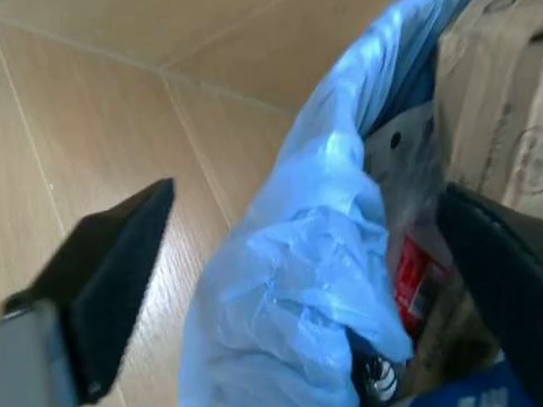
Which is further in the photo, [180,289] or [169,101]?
[169,101]

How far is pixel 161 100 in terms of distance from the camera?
1.352 feet

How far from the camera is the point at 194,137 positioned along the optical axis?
0.405m

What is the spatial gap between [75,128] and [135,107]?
64 millimetres

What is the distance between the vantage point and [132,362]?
34.8 centimetres

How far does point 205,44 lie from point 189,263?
19.6cm

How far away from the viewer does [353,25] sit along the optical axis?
1.499 ft

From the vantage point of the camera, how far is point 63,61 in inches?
16.31

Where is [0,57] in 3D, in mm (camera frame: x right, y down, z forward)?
(-299, -122, 410)

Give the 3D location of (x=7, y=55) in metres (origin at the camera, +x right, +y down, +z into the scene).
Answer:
(-0.293, -0.123, 0.411)

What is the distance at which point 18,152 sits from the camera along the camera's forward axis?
1.265ft

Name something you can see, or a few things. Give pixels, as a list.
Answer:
- crinkly light-blue bag (302, 283)
- torn brown cardboard box (534, 91)

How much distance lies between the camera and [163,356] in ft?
1.151

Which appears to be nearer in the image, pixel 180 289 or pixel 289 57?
pixel 180 289

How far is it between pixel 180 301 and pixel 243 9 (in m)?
0.270

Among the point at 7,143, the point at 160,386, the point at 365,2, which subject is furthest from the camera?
the point at 365,2

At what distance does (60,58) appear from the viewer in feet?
1.361

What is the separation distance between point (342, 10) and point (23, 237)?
40.4cm
